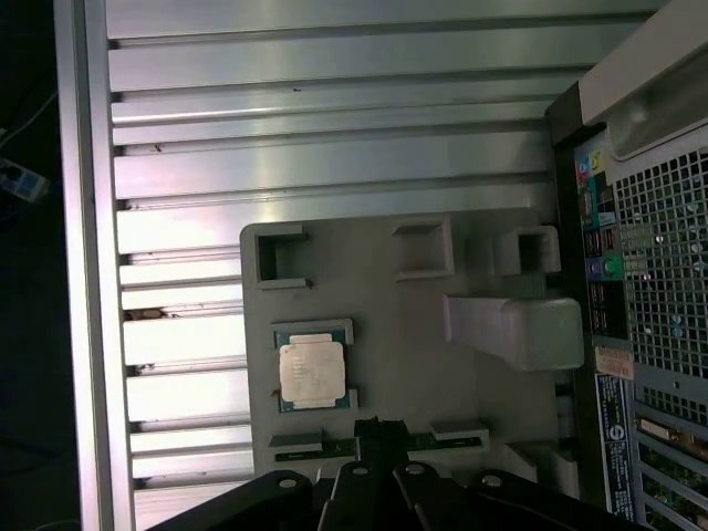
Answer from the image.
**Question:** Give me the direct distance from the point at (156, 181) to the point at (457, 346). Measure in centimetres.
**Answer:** 24.6

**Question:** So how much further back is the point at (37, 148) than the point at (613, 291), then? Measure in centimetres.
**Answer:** 83.1

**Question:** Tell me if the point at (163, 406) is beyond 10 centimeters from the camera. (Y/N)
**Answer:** Y

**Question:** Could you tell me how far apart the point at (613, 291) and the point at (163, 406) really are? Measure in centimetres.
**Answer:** 31.4

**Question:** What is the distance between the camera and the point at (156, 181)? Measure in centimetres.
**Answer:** 31.4

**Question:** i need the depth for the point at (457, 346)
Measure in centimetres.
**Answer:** 31.1

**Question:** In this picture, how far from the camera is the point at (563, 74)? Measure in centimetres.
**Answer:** 32.8

